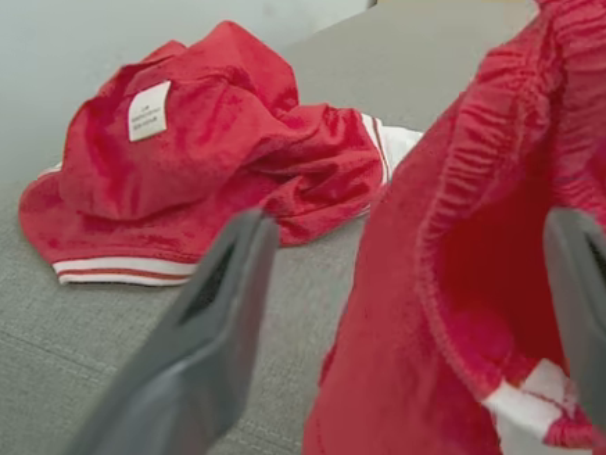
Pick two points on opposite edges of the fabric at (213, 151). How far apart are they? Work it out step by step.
Physical span ≈ 20.4 cm
Opposite edges: (20, 224), (332, 107)
Span in the image = √((332 − 20)² + (224 − 107)²) = 333 px
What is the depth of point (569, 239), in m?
0.10
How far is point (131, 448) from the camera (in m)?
0.07
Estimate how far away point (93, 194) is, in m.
0.37
